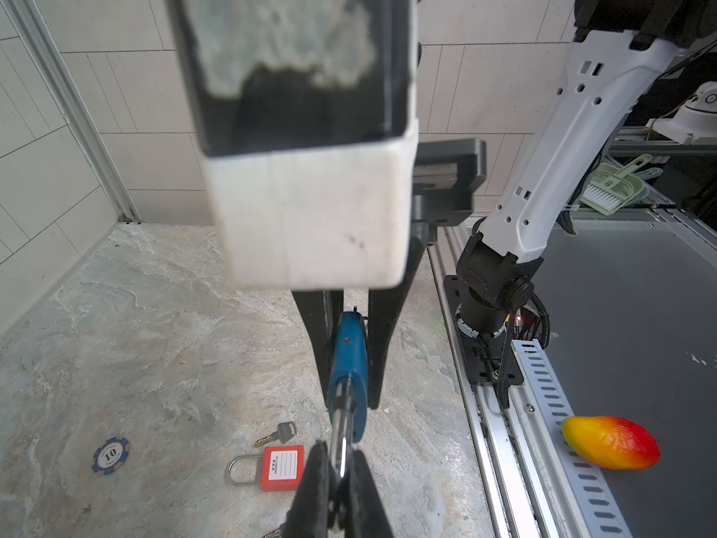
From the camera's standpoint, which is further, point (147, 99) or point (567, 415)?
point (147, 99)

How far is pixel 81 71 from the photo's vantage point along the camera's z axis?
54.4cm

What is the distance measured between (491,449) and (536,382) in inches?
4.55

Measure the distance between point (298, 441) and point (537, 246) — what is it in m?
0.36

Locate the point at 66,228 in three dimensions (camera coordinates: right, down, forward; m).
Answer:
(-0.604, -0.079, 0.569)

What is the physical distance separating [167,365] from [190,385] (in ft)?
0.18

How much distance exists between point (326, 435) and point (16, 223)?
636 millimetres

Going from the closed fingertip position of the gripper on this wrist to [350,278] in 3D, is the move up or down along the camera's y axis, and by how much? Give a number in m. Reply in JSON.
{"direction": "up", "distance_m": 0.054}

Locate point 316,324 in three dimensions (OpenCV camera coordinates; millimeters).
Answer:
(-19, 22, 124)

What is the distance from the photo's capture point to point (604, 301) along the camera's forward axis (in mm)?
547

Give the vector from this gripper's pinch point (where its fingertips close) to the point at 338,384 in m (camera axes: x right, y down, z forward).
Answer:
(0.002, -0.017, 0.015)

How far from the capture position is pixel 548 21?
21.18 inches

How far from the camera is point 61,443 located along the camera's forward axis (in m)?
0.33

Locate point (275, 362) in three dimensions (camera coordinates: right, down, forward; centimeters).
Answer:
(-12.6, 13.1, 43.2)

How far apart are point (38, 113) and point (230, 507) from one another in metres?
0.72

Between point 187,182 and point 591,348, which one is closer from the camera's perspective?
point 591,348

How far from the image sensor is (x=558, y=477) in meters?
0.35

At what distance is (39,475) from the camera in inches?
11.98

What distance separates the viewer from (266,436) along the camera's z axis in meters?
0.36

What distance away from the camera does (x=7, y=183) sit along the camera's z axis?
1.528 ft

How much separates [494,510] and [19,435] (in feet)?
1.91

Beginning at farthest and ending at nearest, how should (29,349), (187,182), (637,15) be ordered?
(187,182), (29,349), (637,15)

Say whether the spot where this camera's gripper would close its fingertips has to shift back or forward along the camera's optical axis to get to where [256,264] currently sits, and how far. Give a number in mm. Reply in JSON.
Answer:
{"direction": "back", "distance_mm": 41}

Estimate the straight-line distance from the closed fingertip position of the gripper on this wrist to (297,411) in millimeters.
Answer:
323

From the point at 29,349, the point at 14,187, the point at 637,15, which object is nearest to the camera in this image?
the point at 637,15

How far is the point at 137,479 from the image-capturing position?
31.2 centimetres

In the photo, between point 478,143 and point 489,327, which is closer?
point 478,143
